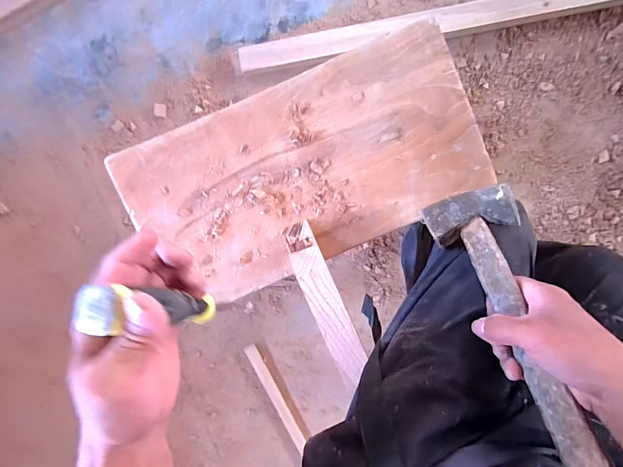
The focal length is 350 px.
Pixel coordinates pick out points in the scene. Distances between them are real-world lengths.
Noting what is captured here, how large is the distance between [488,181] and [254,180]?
299mm

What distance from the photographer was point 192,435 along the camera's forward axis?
3.427ft

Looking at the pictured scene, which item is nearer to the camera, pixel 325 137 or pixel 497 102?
pixel 325 137

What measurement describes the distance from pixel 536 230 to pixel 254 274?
826mm

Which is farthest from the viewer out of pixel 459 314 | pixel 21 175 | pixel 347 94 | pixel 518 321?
pixel 21 175

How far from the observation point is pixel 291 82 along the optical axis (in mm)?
454

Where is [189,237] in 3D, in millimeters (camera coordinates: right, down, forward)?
(-162, 5, 467)

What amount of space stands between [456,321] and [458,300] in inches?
0.94

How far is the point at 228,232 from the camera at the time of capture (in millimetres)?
470

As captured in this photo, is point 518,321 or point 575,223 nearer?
point 518,321

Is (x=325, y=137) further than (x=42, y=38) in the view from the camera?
No

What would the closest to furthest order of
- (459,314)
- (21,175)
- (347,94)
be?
(459,314)
(347,94)
(21,175)

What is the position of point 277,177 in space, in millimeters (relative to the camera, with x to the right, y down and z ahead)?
(-45, -73, 463)

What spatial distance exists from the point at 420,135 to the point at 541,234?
69.6cm

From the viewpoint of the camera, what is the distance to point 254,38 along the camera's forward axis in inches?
34.96

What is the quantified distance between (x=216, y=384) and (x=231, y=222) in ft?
2.450

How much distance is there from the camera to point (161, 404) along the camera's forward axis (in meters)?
0.251

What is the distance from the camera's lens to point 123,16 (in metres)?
0.823

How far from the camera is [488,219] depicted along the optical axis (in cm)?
37.9

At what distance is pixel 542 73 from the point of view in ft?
2.894

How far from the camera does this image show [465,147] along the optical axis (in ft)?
1.446

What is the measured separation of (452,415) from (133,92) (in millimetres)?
990

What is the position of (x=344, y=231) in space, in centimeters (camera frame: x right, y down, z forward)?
(4.4, -0.2, 47.1)
